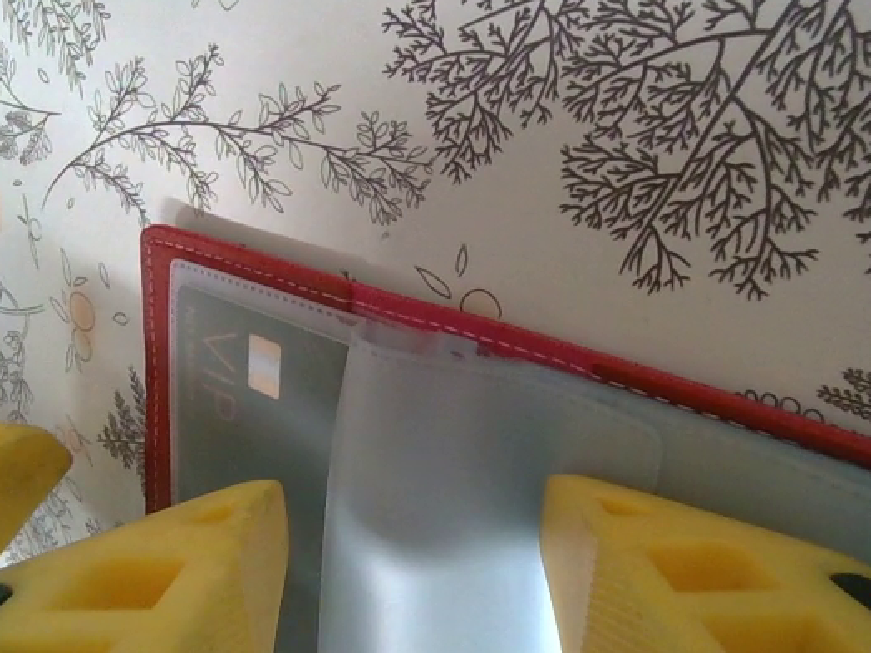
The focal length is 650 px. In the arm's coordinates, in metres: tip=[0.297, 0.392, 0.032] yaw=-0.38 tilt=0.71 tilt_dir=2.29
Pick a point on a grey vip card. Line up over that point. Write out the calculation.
Grey vip card: at (258, 378)
Spot straight below the gripper: (453, 482)
Error right in the picture ~ -0.044 m
Error up in the picture ~ 0.009 m
Picture right, in the arm's axes = (cos(yaw), sin(yaw)) = (cos(-0.38), sin(-0.38)) = (0.929, -0.371)
Picture up, in the arm's axes = (-sin(yaw), cos(yaw)) = (0.371, 0.929)
Move = error right * picture right + error up * picture up = -0.044 * (0.929, -0.371) + 0.009 * (0.371, 0.929) = (-0.038, 0.025) m
New position = tip + move = (0.297, 0.392) + (-0.038, 0.025) = (0.259, 0.417) m
Length of the move = sqrt((-0.038)**2 + 0.025**2) = 0.045 m
Lined up already (within 0.02 m)? 0.045 >= 0.02, so no
